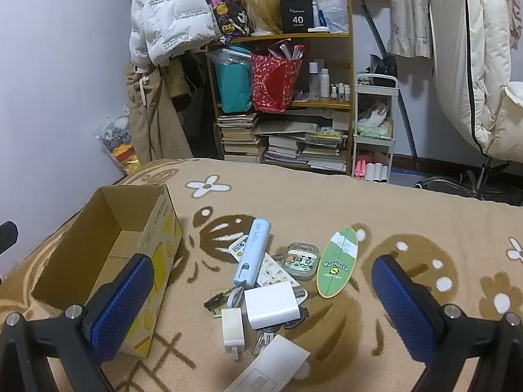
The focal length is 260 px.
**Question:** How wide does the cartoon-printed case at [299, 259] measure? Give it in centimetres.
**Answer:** 5.3 centimetres

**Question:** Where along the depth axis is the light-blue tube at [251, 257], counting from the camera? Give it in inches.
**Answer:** 13.9 inches

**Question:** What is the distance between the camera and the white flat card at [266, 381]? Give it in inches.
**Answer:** 8.8 inches

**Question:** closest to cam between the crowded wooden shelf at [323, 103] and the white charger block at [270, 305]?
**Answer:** the white charger block

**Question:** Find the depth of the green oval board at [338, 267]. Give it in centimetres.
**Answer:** 36.2 centimetres

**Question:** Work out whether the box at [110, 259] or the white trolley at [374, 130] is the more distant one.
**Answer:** the white trolley

